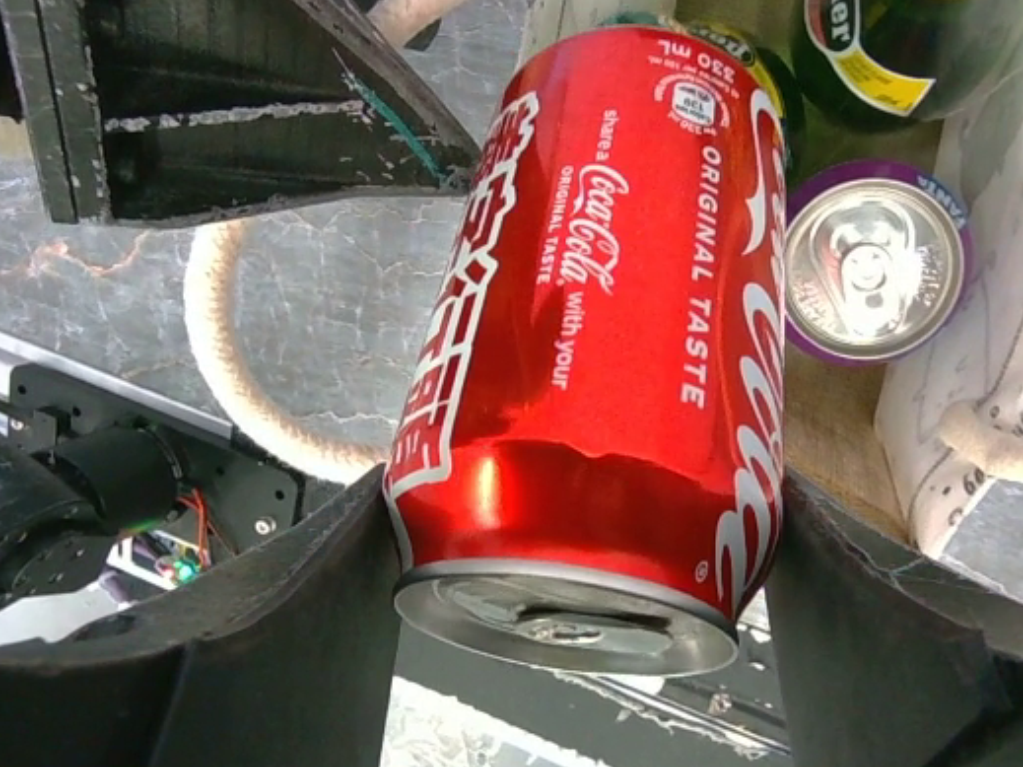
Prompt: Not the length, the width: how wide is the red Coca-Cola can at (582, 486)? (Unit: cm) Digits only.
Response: 5.8

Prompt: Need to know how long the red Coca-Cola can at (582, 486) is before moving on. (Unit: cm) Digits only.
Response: 11.7

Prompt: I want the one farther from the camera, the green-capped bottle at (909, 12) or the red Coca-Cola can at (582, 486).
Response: green-capped bottle

